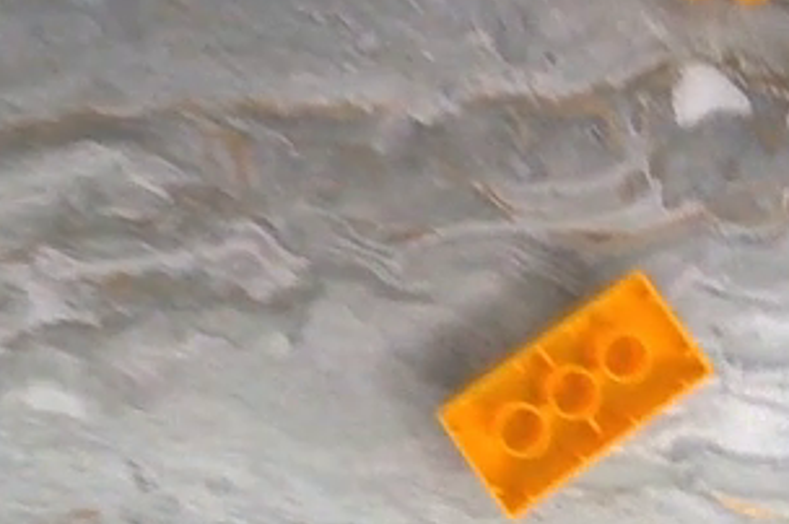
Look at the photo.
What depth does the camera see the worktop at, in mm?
I'd estimate 285 mm.
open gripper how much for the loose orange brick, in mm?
33 mm, roughly.
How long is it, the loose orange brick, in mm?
About 64 mm.
